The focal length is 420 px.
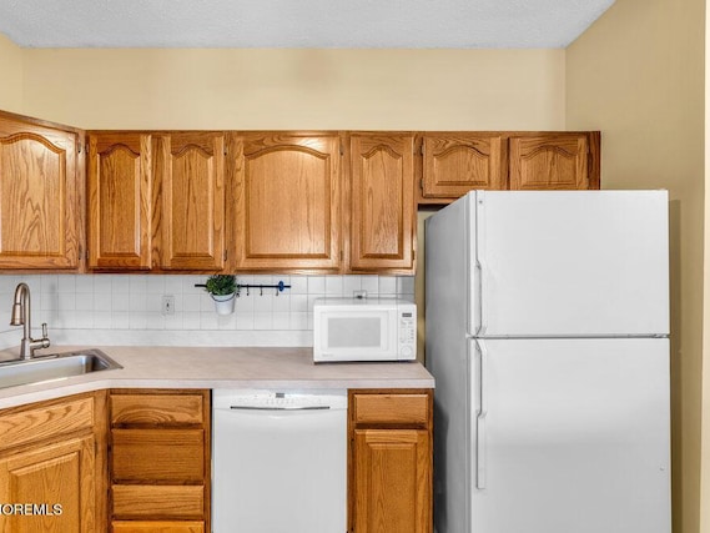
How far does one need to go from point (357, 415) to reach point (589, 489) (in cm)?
89

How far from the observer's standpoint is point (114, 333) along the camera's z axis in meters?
2.39

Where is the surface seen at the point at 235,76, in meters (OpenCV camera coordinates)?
(-0.69, -1.09, 2.39)

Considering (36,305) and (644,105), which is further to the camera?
(36,305)

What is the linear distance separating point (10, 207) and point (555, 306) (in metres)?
2.33

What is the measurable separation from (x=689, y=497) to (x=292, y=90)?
8.51 ft

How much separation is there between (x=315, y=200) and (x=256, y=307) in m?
0.76

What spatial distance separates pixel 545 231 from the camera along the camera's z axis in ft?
4.98

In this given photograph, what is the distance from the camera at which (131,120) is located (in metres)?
2.37

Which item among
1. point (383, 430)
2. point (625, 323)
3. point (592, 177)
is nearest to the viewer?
point (625, 323)

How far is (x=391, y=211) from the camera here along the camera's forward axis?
212cm

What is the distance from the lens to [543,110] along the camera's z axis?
8.11 ft

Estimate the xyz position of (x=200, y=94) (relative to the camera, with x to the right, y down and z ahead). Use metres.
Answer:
(-0.90, -0.99, 2.39)

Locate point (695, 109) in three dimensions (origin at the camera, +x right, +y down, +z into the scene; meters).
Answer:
(1.26, -0.58, 1.60)

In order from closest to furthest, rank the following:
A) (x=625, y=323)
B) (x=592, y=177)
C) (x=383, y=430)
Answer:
(x=625, y=323)
(x=383, y=430)
(x=592, y=177)

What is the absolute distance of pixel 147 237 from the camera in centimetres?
207

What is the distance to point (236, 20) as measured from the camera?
2.13 m

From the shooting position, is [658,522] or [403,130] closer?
[658,522]

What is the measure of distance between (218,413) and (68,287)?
135 cm

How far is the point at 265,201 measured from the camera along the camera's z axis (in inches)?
82.6

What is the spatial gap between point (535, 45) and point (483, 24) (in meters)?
0.42

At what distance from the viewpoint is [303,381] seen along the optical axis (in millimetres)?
1796

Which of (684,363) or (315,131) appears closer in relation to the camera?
(684,363)
